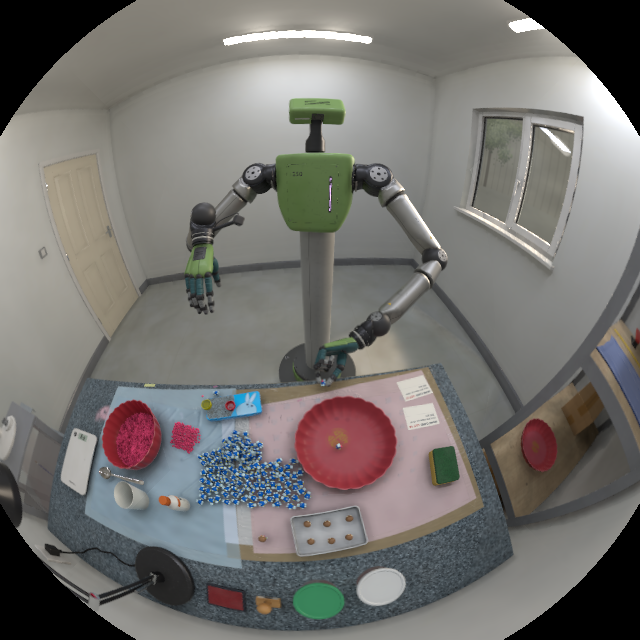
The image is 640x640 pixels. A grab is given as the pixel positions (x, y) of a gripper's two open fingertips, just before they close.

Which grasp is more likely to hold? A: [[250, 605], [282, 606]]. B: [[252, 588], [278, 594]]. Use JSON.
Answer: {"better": "A", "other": "misses"}

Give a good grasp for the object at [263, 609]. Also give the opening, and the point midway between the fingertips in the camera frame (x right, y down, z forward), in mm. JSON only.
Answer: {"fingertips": [[267, 616], [269, 594]], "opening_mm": 64, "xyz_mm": [-100, 552, 152]}

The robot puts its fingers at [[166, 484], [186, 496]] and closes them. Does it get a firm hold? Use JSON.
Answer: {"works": false, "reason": "misses"}

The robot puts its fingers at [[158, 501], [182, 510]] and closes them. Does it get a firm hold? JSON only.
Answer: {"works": true}

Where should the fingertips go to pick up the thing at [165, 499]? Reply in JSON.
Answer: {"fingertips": [[171, 512], [172, 492]]}

